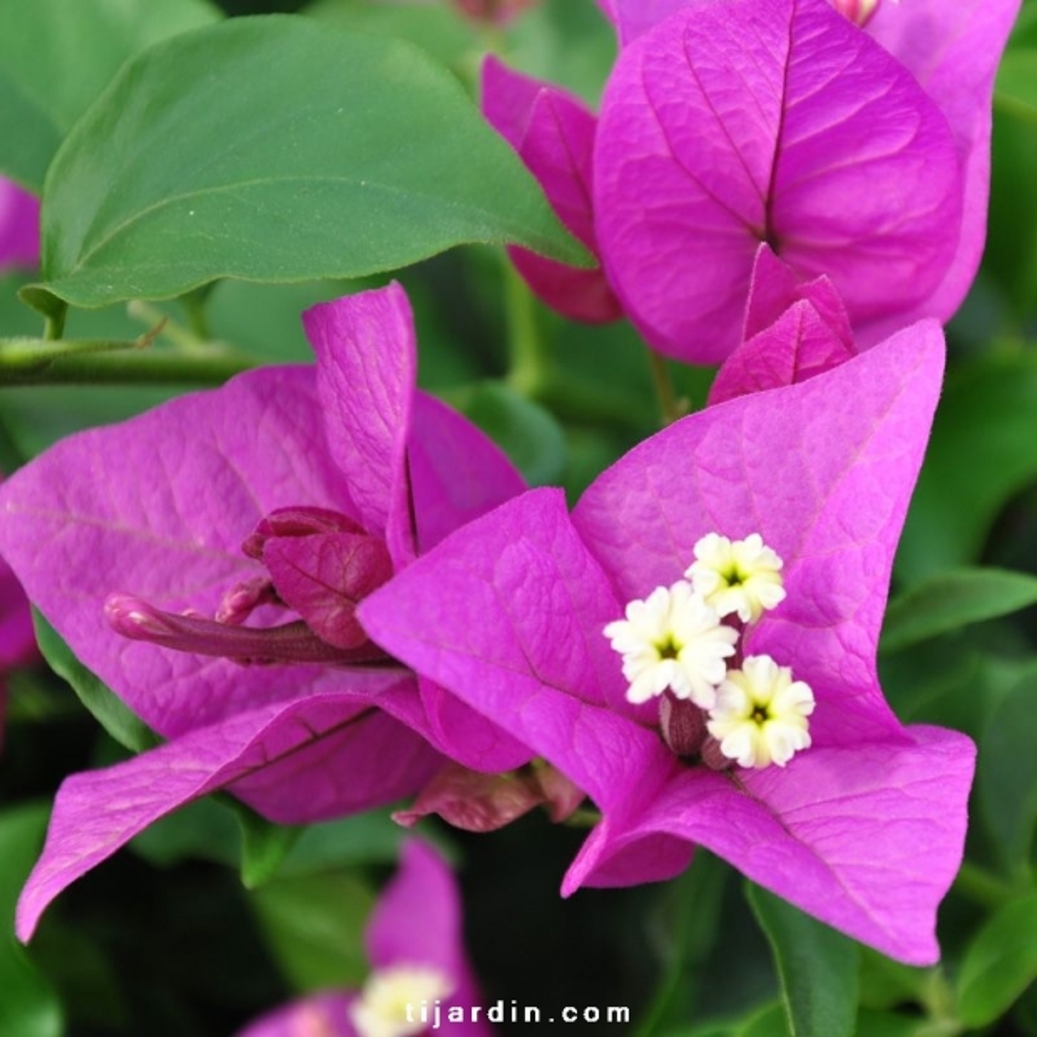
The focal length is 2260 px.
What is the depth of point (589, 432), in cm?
25.1
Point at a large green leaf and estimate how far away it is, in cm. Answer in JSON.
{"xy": [276, 168], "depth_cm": 16.8}
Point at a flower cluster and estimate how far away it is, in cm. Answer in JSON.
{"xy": [701, 651], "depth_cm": 15.7}
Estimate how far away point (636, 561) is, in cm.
16.6
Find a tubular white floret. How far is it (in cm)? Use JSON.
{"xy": [673, 646], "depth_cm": 15.8}
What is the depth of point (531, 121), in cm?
17.8
